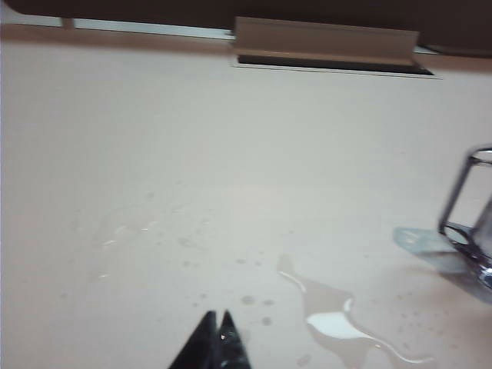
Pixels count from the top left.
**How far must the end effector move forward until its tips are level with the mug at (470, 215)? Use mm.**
Roughly 219 millimetres.

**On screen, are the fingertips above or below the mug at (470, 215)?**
In the shot, the fingertips are below the mug at (470, 215).

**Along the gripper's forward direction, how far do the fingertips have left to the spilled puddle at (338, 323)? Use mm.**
Approximately 95 millimetres.

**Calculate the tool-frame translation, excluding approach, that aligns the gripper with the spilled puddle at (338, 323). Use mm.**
The gripper should go 65 millimetres to the right and 114 millimetres down.

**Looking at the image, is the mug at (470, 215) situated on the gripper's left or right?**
Going by the photo, right.

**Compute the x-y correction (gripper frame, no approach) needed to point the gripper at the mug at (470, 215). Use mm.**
The in-plane displacement from the gripper axis to the mug at (470, 215) amounts to 217 millimetres to the right and 110 millimetres down.

